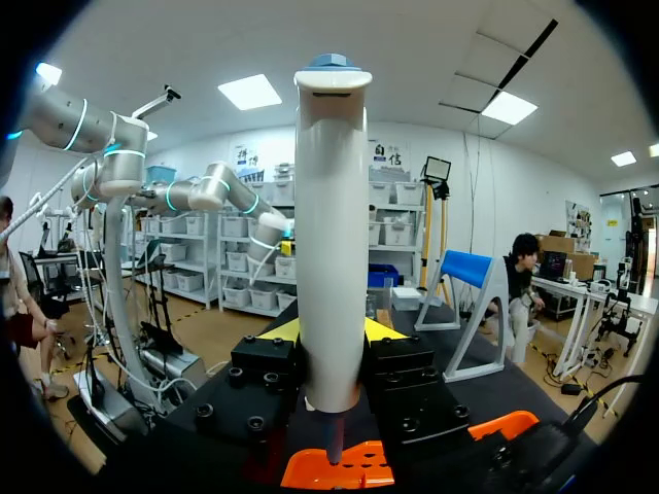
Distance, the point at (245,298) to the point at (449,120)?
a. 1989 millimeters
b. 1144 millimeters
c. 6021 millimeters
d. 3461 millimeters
d
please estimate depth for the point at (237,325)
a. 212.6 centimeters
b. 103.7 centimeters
a
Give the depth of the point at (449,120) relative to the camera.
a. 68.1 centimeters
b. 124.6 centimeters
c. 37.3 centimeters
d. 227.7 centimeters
d
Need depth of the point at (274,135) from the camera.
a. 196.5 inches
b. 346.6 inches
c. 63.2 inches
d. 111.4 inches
d
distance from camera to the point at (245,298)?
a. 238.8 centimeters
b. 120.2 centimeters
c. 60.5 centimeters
a
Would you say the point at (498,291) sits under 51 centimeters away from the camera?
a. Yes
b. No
a
